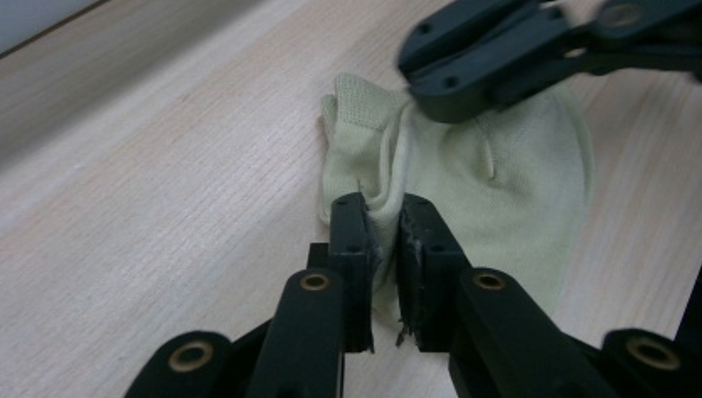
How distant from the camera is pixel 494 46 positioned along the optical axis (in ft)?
0.31

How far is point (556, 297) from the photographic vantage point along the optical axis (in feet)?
0.38

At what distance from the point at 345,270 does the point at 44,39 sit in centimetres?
13.1

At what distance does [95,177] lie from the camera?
113 millimetres

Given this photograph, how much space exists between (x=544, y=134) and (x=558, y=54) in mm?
44

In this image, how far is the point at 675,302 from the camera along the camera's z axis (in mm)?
141

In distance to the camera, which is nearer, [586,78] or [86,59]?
[86,59]

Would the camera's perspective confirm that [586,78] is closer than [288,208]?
No

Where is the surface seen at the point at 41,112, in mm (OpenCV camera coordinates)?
(-98, -28, 115)

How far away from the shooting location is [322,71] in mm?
139

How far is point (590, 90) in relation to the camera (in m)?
0.16

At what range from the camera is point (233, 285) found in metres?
0.11

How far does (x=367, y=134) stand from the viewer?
12.0 cm

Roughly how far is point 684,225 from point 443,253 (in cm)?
14.7

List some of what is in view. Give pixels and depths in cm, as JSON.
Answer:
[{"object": "cloth", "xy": [463, 189], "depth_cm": 12.2}]

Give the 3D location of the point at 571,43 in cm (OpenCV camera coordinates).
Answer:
(5.4, -3.8, 8.9)

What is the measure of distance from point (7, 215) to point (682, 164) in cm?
25.5

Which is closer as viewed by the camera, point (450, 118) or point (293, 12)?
point (450, 118)
